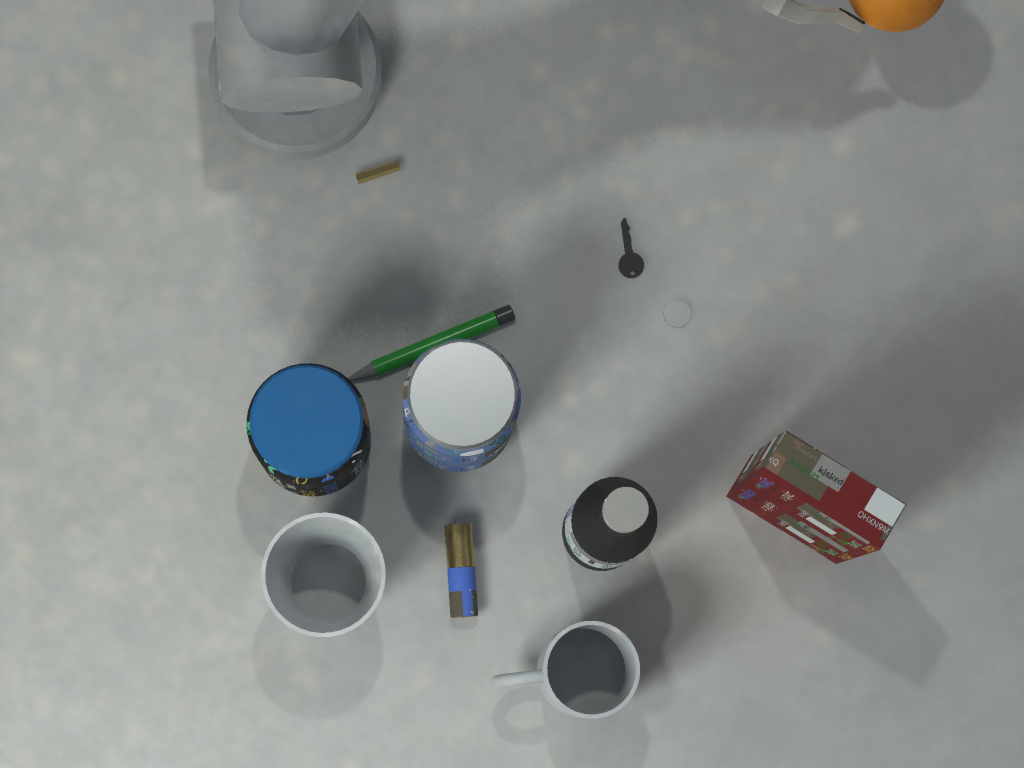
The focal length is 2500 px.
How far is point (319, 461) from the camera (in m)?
1.769
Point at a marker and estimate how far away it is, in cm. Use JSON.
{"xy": [420, 346], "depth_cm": 190.7}
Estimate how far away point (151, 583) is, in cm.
189.0
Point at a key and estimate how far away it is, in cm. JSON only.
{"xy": [629, 256], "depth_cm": 193.1}
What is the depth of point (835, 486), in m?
1.732
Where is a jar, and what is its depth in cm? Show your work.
Location: (460, 404)
Edge pixels: (403, 405), (520, 405)
Apparent size = 520 − 403 = 117 px
Real size ≈ 8.3 cm
Depth = focal length × real size ÷ apparent size = 2500 × 8.3 ÷ 117 = 177.4 cm
